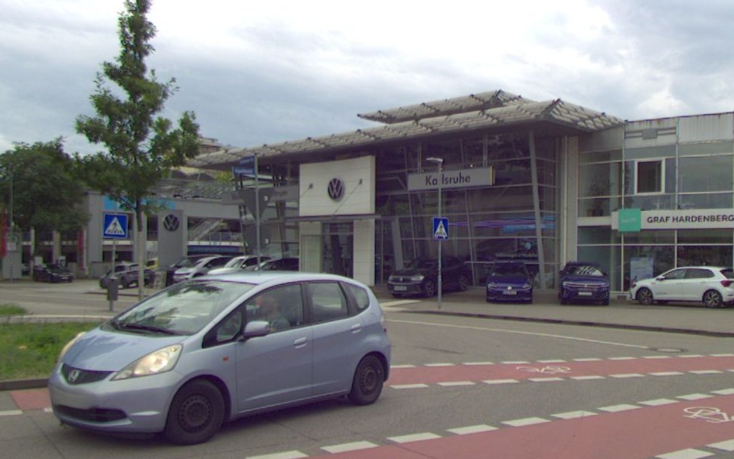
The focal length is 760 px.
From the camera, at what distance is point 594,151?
111 ft

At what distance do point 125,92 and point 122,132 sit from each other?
1.11 m

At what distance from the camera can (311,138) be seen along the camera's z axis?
122 ft

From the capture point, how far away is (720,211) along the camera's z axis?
29116mm

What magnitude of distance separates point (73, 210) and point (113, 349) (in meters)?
58.9

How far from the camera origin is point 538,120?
99.2ft

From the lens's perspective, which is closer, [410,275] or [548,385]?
[548,385]

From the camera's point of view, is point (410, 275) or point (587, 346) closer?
point (587, 346)

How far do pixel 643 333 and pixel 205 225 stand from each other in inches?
2447

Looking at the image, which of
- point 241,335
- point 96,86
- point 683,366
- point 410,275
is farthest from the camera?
point 410,275

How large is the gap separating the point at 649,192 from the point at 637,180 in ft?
15.7

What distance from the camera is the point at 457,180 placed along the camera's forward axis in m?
33.6

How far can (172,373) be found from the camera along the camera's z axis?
6511mm

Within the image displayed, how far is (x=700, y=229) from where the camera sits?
3084 cm

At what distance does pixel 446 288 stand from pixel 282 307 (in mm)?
24067

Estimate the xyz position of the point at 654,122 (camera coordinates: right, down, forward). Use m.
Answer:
(11.80, -4.21, 30.92)

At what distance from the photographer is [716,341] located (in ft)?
55.2

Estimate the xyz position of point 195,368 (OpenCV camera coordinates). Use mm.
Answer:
(-1494, 1166, 6641)

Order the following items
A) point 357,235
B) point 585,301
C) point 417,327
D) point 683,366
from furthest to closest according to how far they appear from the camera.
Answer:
point 357,235 > point 585,301 > point 417,327 > point 683,366

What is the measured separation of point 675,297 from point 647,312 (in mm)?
3907

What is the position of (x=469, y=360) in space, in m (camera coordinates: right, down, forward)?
(1.73, 2.13, 12.64)

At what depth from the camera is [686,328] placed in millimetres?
19526

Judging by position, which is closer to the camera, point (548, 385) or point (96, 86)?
point (548, 385)
